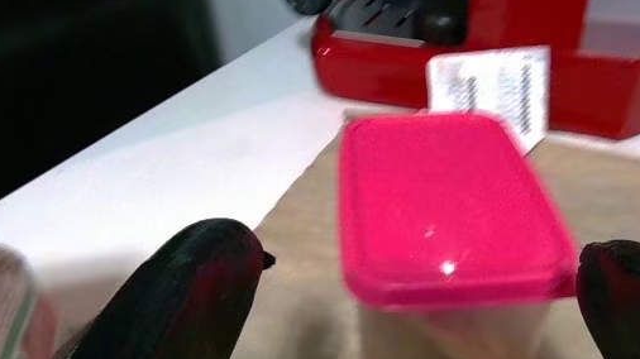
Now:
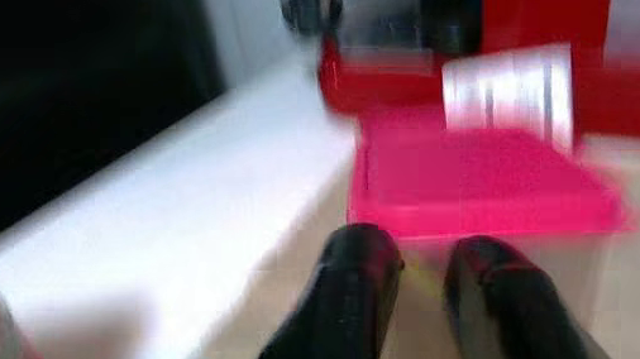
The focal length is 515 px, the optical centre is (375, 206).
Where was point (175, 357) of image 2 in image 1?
hidden
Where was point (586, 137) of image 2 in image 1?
[557, 126]
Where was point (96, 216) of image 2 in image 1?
[98, 176]
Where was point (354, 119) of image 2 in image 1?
[345, 94]
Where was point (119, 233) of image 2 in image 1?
[119, 193]
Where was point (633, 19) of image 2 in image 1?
[609, 16]
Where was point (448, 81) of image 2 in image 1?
[434, 63]
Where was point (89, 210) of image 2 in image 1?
[90, 170]
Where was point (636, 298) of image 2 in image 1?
hidden
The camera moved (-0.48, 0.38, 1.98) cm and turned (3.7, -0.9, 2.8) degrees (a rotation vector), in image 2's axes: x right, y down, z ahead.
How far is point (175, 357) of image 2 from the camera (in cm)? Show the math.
In image 1: hidden, so can't triangulate
Depth by eye ≈ 17.0 cm
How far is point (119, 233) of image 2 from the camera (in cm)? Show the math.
In image 1: (119, 193)
Lens distortion: small
Corrected for the turn = (119, 193) rotated by (-3.7, 0.9, -2.8) degrees = (129, 238)
Parallax in x = 129 - 119 = 10 px
Pixels from centre = 129 - 375 = -246 px
Depth = (focal length * move right - pixels from centre * move ahead) / parallax = (515 * (-0.48) - (-246) * 1.98) / 10 = (-247.2 - (-487.08)) / 10 = 239.88 / 10 = 24.0 cm
